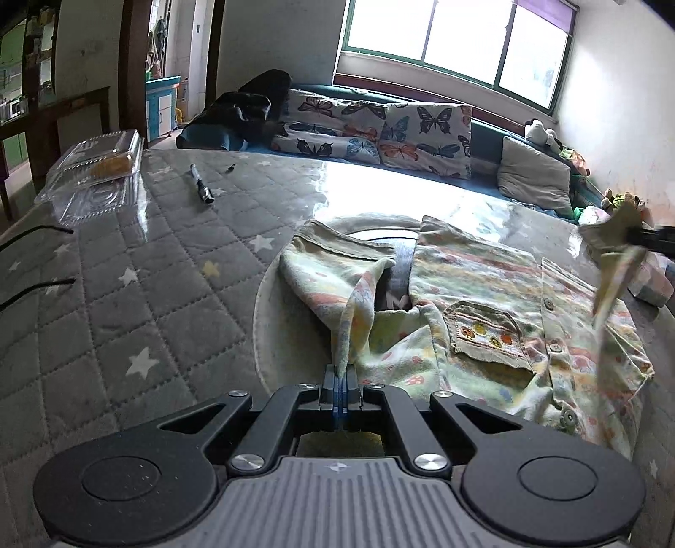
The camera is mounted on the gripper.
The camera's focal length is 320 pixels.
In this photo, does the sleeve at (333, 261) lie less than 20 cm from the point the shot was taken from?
No
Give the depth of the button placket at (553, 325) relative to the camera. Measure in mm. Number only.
260
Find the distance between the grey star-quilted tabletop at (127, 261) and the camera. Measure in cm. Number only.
24.5
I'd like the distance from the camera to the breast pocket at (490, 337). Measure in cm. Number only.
22.7
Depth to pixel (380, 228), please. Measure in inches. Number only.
14.1
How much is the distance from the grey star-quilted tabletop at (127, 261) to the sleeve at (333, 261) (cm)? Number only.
19.6
